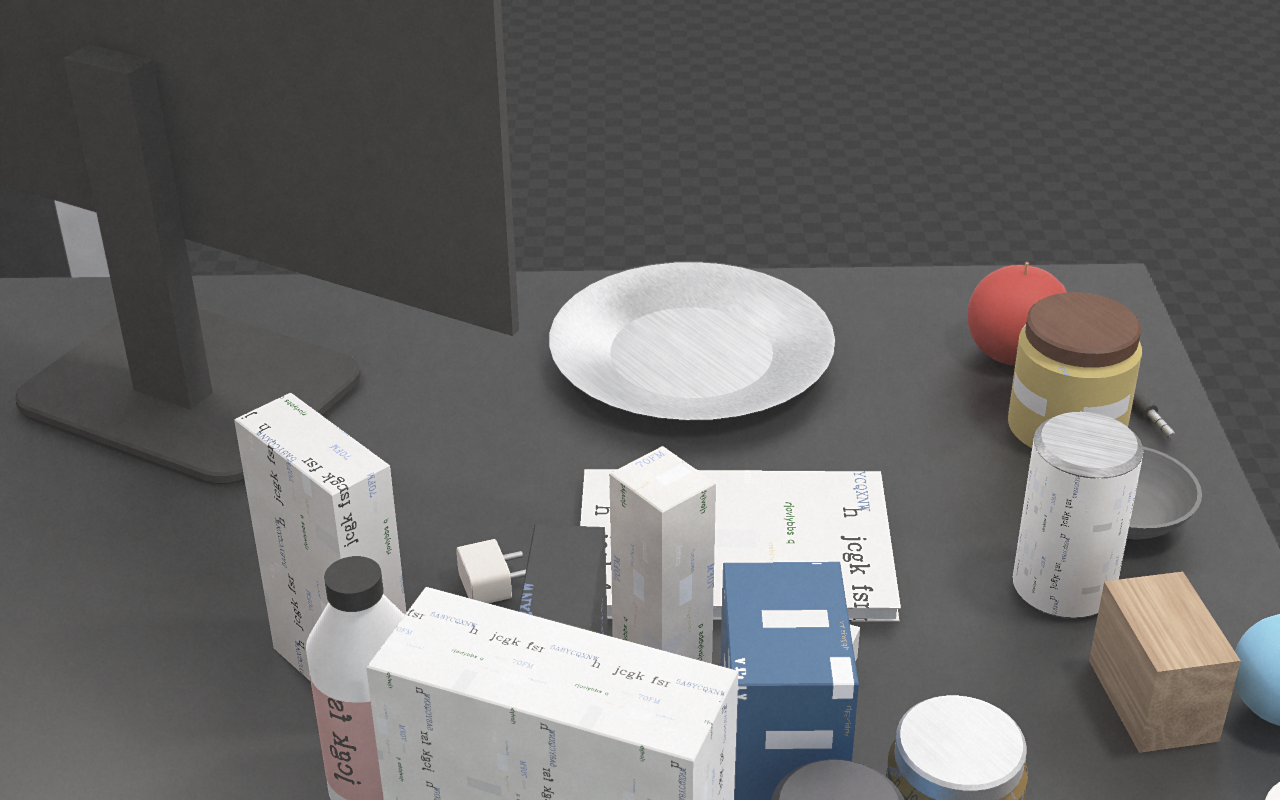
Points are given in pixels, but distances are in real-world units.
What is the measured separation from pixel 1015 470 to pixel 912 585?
151 millimetres

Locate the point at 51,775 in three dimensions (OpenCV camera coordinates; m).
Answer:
(-0.343, 0.219, 1.030)

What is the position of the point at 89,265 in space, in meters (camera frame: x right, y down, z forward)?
(-0.741, -0.181, 2.377)

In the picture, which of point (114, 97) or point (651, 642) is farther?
point (114, 97)

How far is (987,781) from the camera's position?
34.65 inches

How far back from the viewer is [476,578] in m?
1.133

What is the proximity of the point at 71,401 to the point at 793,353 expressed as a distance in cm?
54.6

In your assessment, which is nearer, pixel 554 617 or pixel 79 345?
pixel 554 617

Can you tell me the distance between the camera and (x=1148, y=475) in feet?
4.040

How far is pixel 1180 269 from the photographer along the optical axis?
3.235 m

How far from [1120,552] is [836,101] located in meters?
2.802

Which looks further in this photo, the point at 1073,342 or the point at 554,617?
the point at 1073,342

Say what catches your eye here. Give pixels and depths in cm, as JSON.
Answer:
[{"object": "box", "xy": [663, 555], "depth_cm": 95.5}]

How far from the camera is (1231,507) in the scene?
1.224 metres

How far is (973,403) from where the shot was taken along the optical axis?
4.353ft

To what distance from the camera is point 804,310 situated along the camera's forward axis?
4.609 feet

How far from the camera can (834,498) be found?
121.6cm

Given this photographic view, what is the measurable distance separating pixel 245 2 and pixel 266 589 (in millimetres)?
366
